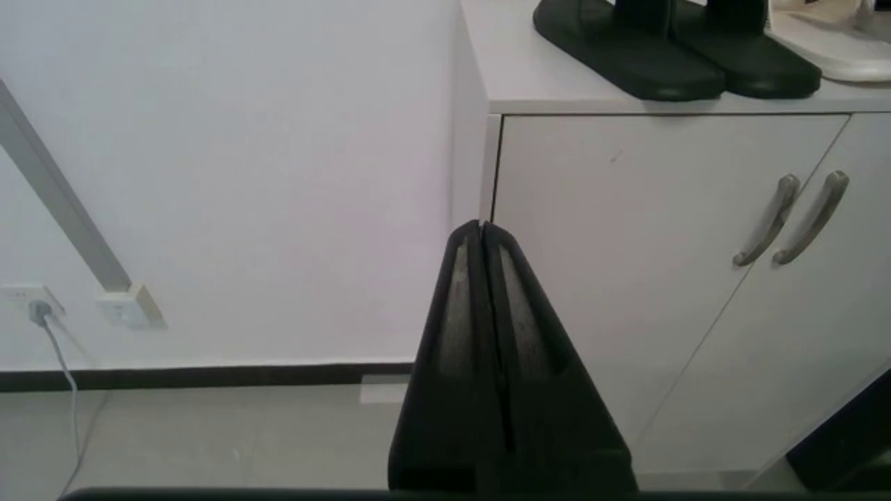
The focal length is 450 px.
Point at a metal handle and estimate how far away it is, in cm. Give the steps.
Position in the image: (837, 180)
Opposite edges: (783, 263), (844, 173)
Size in the image = sqrt((844 - 783)**2 + (263 - 173)**2) = 109 px
Actual size ~ 9.6 cm
Distance = focal length * actual size / size in the image = 450 * 9.6 / 109 = 39.6 cm
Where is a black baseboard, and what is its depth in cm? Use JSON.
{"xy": [341, 373], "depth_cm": 99.3}
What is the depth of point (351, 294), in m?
0.85
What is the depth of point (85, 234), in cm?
71.5
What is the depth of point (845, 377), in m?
0.60
